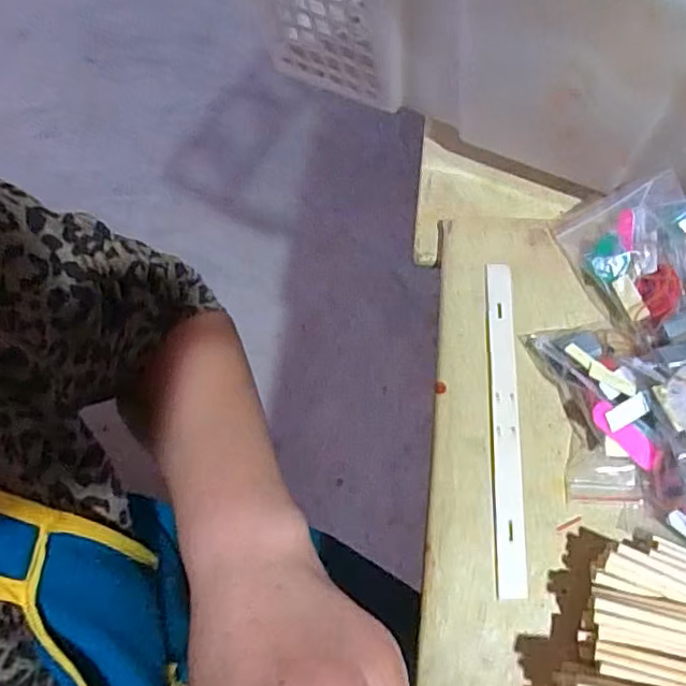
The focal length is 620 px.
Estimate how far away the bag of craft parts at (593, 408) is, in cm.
35.4
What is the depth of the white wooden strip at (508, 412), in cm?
36.2
